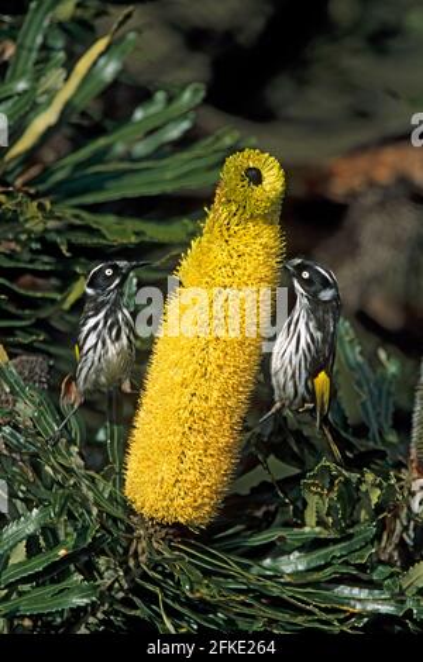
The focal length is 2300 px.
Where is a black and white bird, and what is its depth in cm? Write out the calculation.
Location: (105, 334)
Edge pixels: (59, 430), (116, 261)
Span in the image = √((116 - 59)² + (430 - 261)²) = 178 px
True span ≈ 14.0 cm
Depth = focal length × true span / span in the image = 2300 × 14.0 / 178 = 180.9 cm
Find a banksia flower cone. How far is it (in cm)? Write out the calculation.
Location: (207, 350)
Edge pixels: (162, 521), (261, 152)
Span in the image = √((261 - 162)² + (521 - 152)²) = 382 px
True span ≈ 27.5 cm
Depth = focal length × true span / span in the image = 2300 × 27.5 / 382 = 165.6 cm
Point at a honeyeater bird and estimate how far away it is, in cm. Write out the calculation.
Location: (308, 342)
Edge pixels: (315, 262), (334, 454)
Span in the image = √((334 - 315)² + (454 - 262)²) = 193 px
True span ≈ 14.9 cm
Depth = focal length × true span / span in the image = 2300 × 14.9 / 193 = 177.6 cm
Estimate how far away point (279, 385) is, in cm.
178.3
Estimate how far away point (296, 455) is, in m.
1.890
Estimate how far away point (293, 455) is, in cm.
188.9
